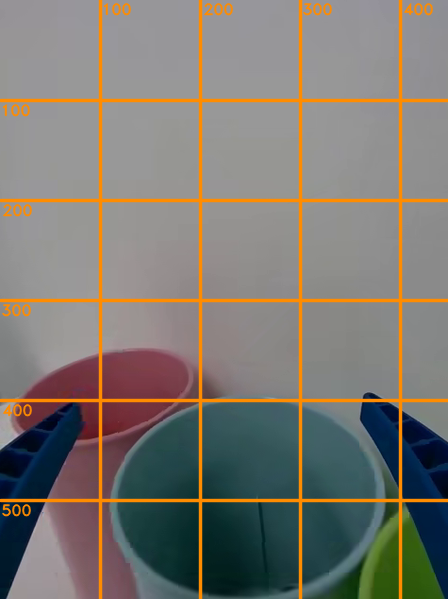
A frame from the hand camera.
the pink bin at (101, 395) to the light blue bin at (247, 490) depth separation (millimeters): 109
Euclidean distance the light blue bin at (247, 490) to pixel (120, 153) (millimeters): 342
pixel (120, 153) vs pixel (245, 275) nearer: pixel (245, 275)
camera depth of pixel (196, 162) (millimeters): 311
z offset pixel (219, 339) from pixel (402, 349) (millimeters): 118
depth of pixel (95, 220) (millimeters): 445
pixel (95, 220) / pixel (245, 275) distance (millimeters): 231
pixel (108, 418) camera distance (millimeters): 426
